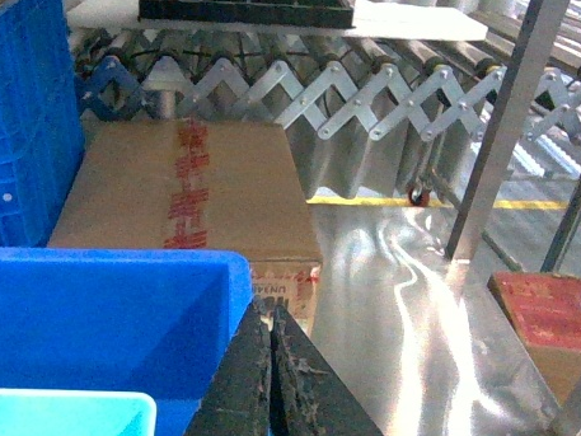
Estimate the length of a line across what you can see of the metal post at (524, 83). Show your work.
Actual size ~ 4.8 cm
Endpoints: (504, 76), (535, 87)
Apparent size = sqrt((535 - 504)**2 + (87 - 76)**2) = 33 px
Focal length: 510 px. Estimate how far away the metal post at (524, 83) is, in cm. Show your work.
Depth = focal length * actual size / apparent size = 510 * 4.8 / 33 = 74.2 cm
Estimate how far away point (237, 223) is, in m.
0.752
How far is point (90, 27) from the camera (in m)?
1.175
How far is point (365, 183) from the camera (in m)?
1.801
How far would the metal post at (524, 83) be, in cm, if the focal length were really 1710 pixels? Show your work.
Depth = focal length * actual size / apparent size = 1710 * 4.8 / 33 = 248.7 cm
